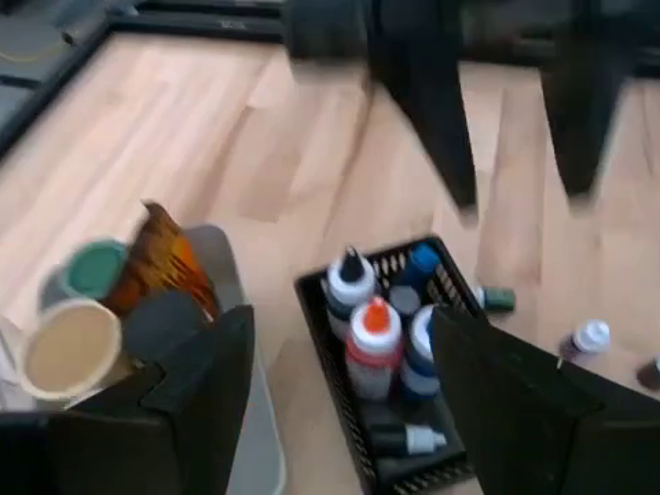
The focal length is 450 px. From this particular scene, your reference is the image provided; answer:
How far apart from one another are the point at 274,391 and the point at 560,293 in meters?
0.238

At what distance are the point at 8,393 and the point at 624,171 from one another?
571 mm

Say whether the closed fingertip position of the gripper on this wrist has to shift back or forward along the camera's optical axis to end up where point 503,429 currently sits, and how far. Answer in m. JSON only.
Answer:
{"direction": "back", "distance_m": 0.033}

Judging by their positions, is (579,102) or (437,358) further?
(579,102)

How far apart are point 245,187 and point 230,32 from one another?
266 mm

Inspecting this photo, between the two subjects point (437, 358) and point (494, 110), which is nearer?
point (437, 358)

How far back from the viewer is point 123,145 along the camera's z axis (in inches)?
19.29

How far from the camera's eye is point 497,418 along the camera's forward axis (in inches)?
3.09

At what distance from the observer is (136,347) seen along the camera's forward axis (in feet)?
0.765

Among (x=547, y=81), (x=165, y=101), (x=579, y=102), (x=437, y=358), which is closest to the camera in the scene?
(x=437, y=358)

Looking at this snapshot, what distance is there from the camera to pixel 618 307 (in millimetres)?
354

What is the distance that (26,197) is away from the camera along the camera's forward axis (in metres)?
0.456

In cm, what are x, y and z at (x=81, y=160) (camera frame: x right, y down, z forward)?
(-27.8, -9.8, 48.1)

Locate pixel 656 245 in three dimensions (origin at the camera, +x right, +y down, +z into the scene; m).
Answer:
(0.270, -0.002, 0.382)

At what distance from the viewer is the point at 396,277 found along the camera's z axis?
0.332 meters

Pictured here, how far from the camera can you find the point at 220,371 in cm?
7.7

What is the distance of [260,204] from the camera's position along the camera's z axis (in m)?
0.431

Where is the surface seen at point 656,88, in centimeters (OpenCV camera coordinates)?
(34.2, -16.7, 48.5)

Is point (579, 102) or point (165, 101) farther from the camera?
point (165, 101)

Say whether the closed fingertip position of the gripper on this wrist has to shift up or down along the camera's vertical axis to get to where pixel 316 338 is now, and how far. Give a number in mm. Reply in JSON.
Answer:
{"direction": "down", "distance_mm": 41}

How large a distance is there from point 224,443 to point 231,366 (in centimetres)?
1.4

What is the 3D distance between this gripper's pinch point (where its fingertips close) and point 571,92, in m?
0.154

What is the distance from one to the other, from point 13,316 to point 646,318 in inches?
20.59

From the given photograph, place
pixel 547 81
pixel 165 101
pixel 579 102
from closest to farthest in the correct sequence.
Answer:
pixel 579 102 → pixel 547 81 → pixel 165 101

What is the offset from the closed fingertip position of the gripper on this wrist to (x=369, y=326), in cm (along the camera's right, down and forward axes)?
(1.7, 2.4, 13.8)

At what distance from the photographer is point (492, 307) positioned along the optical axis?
345 millimetres

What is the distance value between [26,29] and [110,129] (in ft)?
8.077
